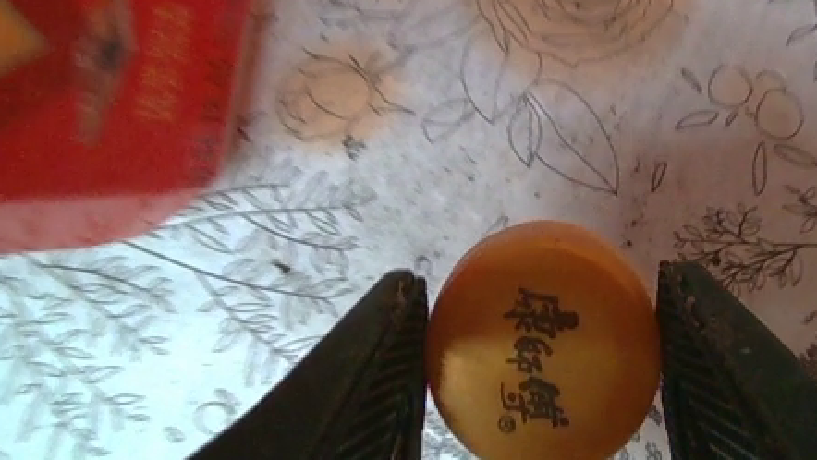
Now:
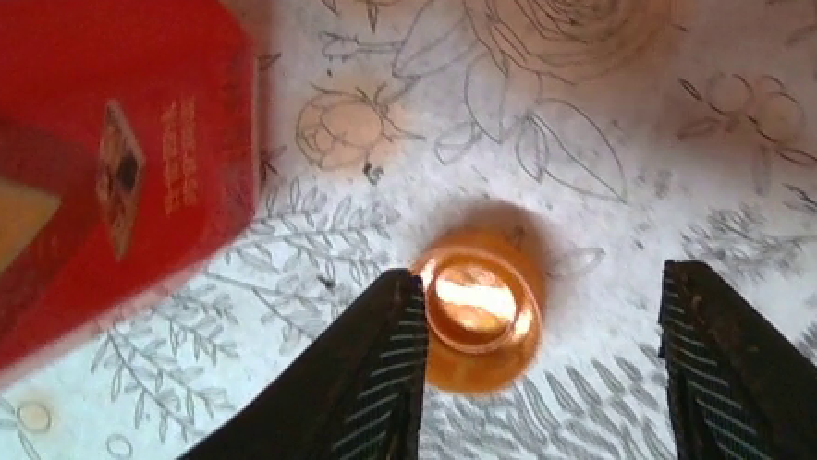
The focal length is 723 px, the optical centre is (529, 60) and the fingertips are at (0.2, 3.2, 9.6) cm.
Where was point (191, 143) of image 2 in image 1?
[178, 55]
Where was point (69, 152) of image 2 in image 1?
out of view
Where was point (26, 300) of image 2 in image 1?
out of view
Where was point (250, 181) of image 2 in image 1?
[223, 133]
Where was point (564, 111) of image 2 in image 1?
[562, 94]
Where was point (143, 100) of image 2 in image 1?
out of view
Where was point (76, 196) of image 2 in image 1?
[59, 48]
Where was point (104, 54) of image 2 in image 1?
out of view
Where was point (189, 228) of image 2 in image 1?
[157, 150]
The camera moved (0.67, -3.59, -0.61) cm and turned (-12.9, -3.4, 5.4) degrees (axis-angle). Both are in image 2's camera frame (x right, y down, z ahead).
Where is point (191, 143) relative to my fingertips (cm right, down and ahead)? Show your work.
Same point in image 1: (178, 55)
Lens distortion: small
Corrected for the turn = (178, 55) rotated by (12.9, 3.4, -5.4) degrees = (216, -77)
Parallax in y = -77 − 143 = -220 px
Pixels from centre = -77 − 60 = -137 px
Depth = (focal length × move down − pixels from centre × move ahead) ÷ parallax = (723 × (-3.59) − (-137) × (-0.61)) ÷ (-220) = (-2595.57 − 83.57) ÷ (-220) = -2679.14 ÷ (-220) = 12.2 cm
Right of the camera = (x − centre x) × depth ÷ focal length = (191 − 529) × 12.2 ÷ 723 = -5.7 cm
Down from the camera = (y − centre y) × depth ÷ focal length = (143 − 60) × 12.2 ÷ 723 = 1.4 cm
Offset = (right, down, depth) − fingertips = (-5.7, 1.4, 12.2) − (0.2, 3.2, 9.6) = (-5.9, -1.8, 2.6) cm
Between the fingers? no
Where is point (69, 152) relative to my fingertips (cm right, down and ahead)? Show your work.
Same point in image 1: out of view, so can't triangulate
Estimated depth ≈ 9.6 cm
Right of the camera = (x − centre x) × depth ÷ focal length = (69 − 529) × 9.6 ÷ 723 = -6.1 cm
Down from the camera = (y − centre y) × depth ÷ focal length = (152 − 60) × 9.6 ÷ 723 = 1.2 cm
Offset = (right, down, depth) − fingertips = (-6.1, 1.2, 9.6) − (0.2, 3.2, 9.6) = (-6.3, -2.0, 0.0) cm
Between the fingers? no
